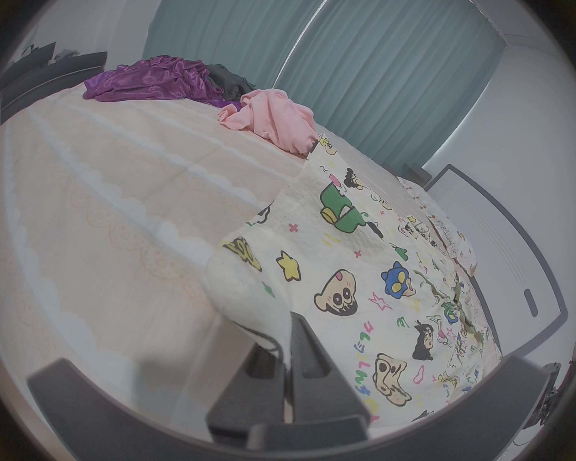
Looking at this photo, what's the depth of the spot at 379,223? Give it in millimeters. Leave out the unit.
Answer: 259
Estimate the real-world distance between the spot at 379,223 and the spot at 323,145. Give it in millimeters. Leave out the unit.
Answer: 179
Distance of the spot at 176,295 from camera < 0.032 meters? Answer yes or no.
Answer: no
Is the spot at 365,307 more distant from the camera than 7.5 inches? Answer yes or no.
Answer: no
